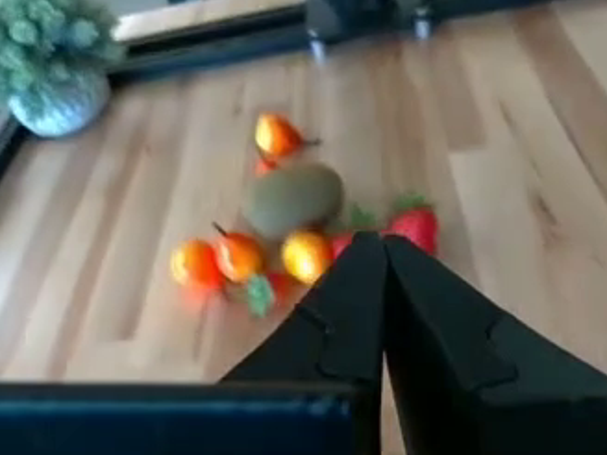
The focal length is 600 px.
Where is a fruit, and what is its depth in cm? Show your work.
Position in the image: (308, 261)
Opposite edges: (287, 272), (323, 237)
Size in pixels = sqrt((323 - 287)^2 + (272 - 237)^2) = 50 px
Real size ≈ 3.2 cm
Distance from the camera = focal length * real size / size in pixels = 600 * 3.2 / 50 = 38.4 cm
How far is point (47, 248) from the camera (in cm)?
48.6
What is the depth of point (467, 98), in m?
0.516
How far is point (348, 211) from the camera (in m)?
0.411
